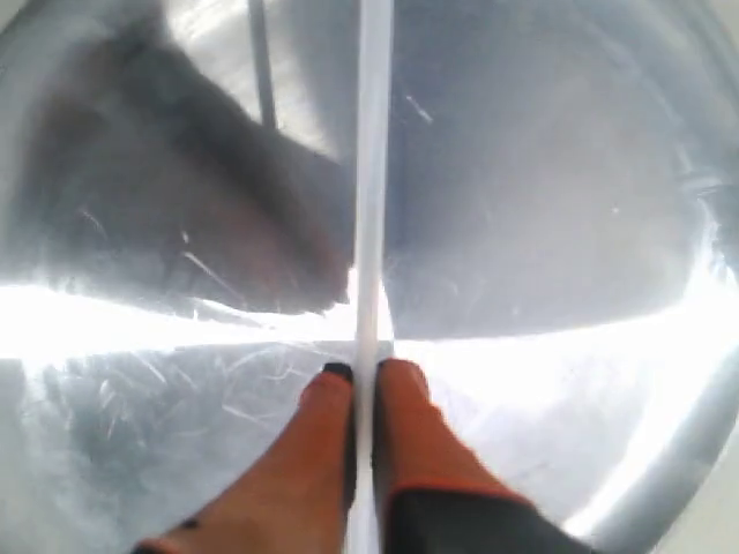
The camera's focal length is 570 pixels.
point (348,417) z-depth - 9 centimetres
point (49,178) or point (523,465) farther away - point (523,465)
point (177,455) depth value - 18 centimetres
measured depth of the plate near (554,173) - 18 centimetres
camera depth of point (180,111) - 16 centimetres
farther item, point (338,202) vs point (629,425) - point (629,425)
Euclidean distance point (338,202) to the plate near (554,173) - 7 centimetres
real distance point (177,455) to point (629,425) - 16 centimetres
